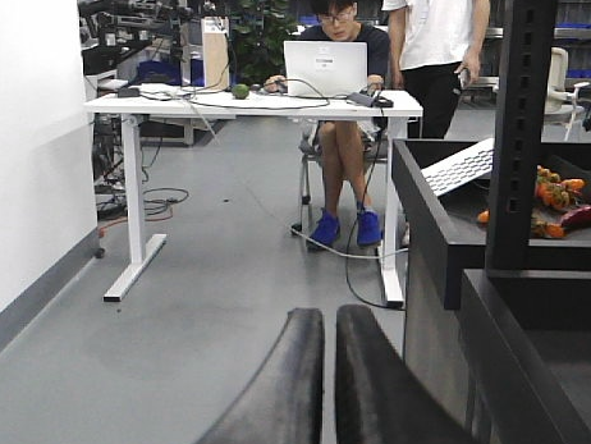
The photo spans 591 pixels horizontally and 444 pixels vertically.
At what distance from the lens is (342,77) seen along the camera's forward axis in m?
2.471

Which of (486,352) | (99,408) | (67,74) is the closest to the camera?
(486,352)

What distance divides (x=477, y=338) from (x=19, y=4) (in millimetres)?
2024

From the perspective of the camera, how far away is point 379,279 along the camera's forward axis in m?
2.664

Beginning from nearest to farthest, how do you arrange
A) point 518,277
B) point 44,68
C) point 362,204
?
point 518,277 → point 44,68 → point 362,204

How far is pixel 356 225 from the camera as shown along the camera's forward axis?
3240mm

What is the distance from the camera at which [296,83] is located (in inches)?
97.89

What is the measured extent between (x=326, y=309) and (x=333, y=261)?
0.483m

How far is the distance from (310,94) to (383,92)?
348 millimetres

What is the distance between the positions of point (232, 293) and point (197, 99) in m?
0.774

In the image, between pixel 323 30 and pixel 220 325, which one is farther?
pixel 323 30

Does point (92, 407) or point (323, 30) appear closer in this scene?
point (92, 407)

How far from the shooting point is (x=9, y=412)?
5.940 feet

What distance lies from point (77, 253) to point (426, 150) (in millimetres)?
1719

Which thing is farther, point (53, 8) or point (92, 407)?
point (53, 8)

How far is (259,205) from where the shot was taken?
12.081 ft

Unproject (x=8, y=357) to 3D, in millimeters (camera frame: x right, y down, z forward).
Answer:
(-910, 429, 2090)

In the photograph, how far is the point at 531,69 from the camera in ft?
2.468

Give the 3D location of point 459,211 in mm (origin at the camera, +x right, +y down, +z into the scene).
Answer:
(332, -21, 1269)

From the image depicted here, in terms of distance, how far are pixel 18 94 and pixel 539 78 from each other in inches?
74.92

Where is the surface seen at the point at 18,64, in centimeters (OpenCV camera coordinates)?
(-93.2, -53.3, 217.3)

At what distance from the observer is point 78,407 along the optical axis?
182.7 centimetres

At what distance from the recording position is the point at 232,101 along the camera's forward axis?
93.56 inches
